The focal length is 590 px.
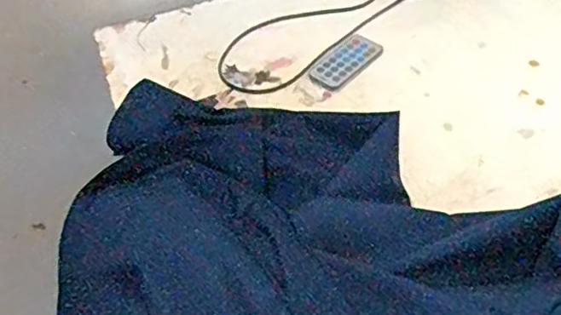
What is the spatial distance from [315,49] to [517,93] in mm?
213

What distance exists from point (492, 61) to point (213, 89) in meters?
0.295

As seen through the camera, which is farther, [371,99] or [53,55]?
[53,55]

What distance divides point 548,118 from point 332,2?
27.2 cm

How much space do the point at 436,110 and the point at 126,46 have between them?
350 mm

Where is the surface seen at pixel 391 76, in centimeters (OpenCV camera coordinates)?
(11.6, -8.5, 61.8)

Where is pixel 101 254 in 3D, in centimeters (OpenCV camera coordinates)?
(-13.0, 7.0, 42.9)

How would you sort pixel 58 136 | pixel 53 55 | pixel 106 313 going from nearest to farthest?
1. pixel 106 313
2. pixel 53 55
3. pixel 58 136

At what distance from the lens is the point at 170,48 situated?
0.662m

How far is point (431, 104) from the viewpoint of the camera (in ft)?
1.942

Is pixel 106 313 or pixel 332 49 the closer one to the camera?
pixel 106 313

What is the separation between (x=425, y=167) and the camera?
1.748 ft

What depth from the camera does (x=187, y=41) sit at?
2.195 feet

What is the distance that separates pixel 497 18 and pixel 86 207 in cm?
49.0

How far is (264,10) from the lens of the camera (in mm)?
691

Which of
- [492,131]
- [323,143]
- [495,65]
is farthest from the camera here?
[495,65]

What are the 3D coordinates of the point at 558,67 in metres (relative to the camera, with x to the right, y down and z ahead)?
(0.287, -0.093, 0.613)

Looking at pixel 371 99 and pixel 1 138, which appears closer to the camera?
pixel 371 99

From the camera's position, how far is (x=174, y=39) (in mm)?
673

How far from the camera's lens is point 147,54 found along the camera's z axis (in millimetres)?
665

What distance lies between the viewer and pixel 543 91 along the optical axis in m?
0.594

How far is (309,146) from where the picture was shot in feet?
1.663

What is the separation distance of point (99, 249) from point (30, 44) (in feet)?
1.342
